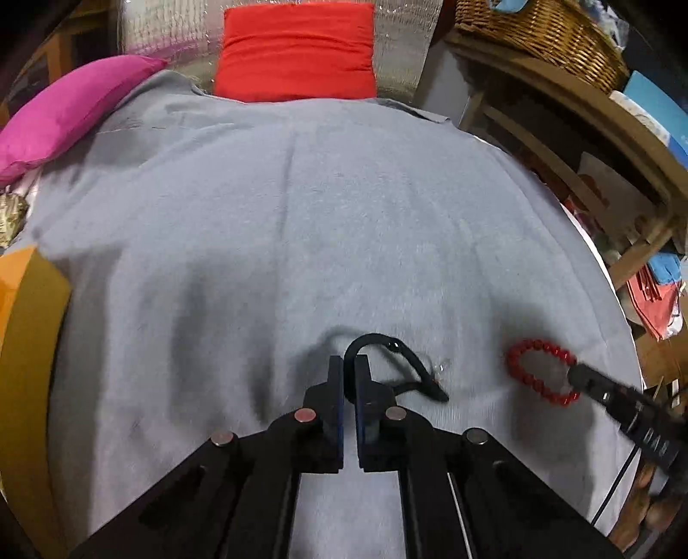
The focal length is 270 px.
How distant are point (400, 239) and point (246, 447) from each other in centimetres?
18.6

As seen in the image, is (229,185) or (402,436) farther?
(229,185)

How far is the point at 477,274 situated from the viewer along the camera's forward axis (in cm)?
20.4

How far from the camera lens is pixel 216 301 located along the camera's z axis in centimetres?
15.9

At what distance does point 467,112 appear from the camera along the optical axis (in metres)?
0.733

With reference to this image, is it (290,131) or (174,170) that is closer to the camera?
(174,170)

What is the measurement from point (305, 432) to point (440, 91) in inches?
41.22

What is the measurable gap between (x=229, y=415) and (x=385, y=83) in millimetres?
928

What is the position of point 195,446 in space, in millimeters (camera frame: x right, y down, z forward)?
(-82, 84, 112)

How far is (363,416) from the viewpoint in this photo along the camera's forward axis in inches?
3.17

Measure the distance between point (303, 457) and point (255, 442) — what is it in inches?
0.65

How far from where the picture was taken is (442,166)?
302mm

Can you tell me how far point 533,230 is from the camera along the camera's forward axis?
26.3cm

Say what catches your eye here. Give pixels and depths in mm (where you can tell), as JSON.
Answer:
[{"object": "pink pillow", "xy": [73, 112]}, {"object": "black cord bracelet", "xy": [400, 357]}, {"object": "red cushion", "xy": [297, 51]}, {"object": "orange box", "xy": [26, 344]}, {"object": "grey blanket", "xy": [301, 224], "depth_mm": 204}]

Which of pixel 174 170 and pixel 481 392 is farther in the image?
pixel 174 170

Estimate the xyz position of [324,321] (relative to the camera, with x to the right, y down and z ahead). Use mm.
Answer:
(-12, 16, 161)

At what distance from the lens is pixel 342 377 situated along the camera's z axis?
0.108 metres

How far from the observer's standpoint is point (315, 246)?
0.193m
